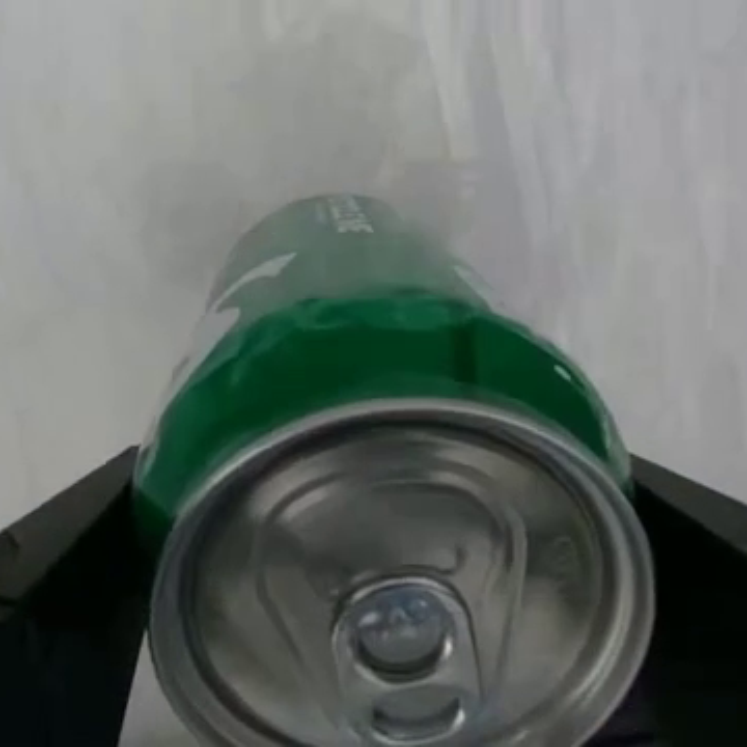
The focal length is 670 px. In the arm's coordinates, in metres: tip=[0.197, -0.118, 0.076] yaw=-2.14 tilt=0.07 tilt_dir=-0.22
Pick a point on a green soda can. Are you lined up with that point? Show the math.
Green soda can: at (391, 517)
Going straight down, the gripper lands at: (361, 485)
Gap right in the picture ≈ 0.001 m
Gap up in the picture ≈ 0.012 m (measured parallel to the ground, though from here the point appears below the landing spot)
Picture right, in the arm's axes = (cos(yaw), sin(yaw)) = (cos(-2.14), sin(-2.14)) = (-0.539, -0.842)
Picture up, in the arm's axes = (-sin(yaw), cos(yaw)) = (0.842, -0.539)
Move = gap right · picture right + gap up · picture up = 0.001 · (-0.539, -0.842) + 0.012 · (0.842, -0.539) = (0.010, -0.007) m
Goal = tip + move = (0.197, -0.118) + (0.010, -0.007) = (0.207, -0.125) m
Distance to move = √(0.010² + (-0.007)²) = 0.012 m
Lined up (within 0.02 m)? 0.012 < 0.02, so yes
